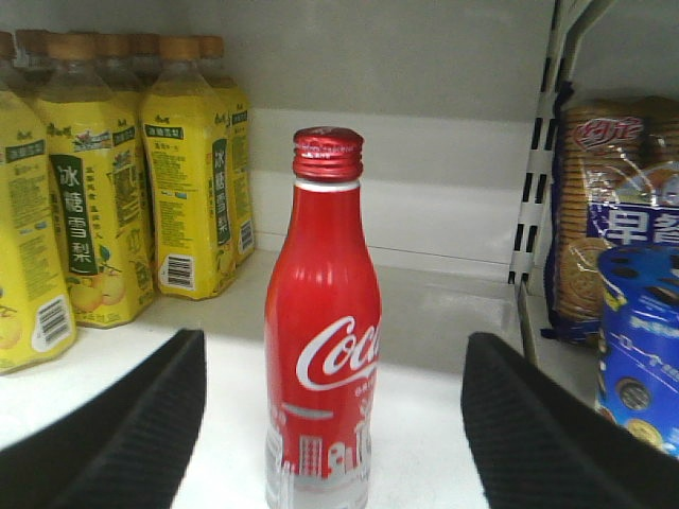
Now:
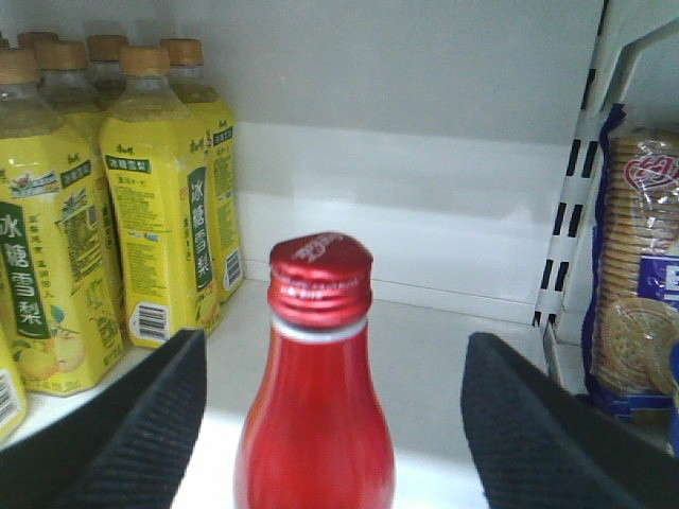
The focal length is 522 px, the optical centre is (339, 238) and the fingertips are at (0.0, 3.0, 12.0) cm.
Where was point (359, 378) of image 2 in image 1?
[354, 224]
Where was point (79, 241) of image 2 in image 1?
[123, 193]
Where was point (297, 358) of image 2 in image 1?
[312, 204]
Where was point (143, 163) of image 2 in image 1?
[177, 131]
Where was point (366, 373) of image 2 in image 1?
[359, 223]
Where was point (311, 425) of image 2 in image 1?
[321, 253]
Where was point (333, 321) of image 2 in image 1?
[337, 174]
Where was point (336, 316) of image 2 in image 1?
[339, 171]
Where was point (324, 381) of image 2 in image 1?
[330, 221]
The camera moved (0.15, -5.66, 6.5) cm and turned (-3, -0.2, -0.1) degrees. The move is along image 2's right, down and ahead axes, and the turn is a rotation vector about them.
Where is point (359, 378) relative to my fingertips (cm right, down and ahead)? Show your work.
Match in image 1: (354, 224)
Lens distortion: small
Without the rotation = (354, 224) rotated by (3, 0.2, 0.1) degrees = (356, 197)
Disparity in y = 197 − 378 = -181 px
Pixels from centre = 197 − 238 = -41 px
Depth = (focal length × move down − pixels from centre × move ahead) ÷ disparity = (522 × (-5.66) − (-41) × 6.5) ÷ (-181) = (-2954.52 − (-266.5)) ÷ (-181) = -2688.02 ÷ (-181) = 14.9 cm
Right of the camera = (x − centre x) × depth ÷ focal length = (359 − 339) × 14.9 ÷ 522 = 0.6 cm
Down from the camera = (y − centre y) × depth ÷ focal length = (378 − 238) × 14.9 ÷ 522 = 4.0 cm
Offset = (right, down, depth) − fingertips = (0.6, 4.0, 14.9) − (0.0, 3.0, 12.0) = (0.6, 1.0, 2.9) cm
Would closing now pinch that exact spot? no
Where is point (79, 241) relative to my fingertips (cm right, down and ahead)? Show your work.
Match in image 1: (123, 193)
Lens distortion: small
Without the rotation = (123, 193) rotated by (3, 0.2, 0.1) degrees = (124, 165)
Disparity in y = 165 − 241 = -76 px
Pixels from centre = 165 − 238 = -73 px
Depth = (focal length × move down − pixels from centre × move ahead) ÷ disparity = (522 × (-5.66) − (-73) × 6.5) ÷ (-76) = (-2954.52 − (-474.5)) ÷ (-76) = -2480.02 ÷ (-76) = 32.6 cm
Right of the camera = (x − centre x) × depth ÷ focal length = (79 − 339) × 32.6 ÷ 522 = -16.2 cm
Down from the camera = (y − centre y) × depth ÷ focal length = (241 − 238) × 32.6 ÷ 522 = 0.2 cm
Offset = (right, down, depth) − fingertips = (-16.2, 0.2, 32.6) − (0.0, 3.0, 12.0) = (-16.2, -2.8, 20.6) cm
Would closing now pinch that exact spot? no
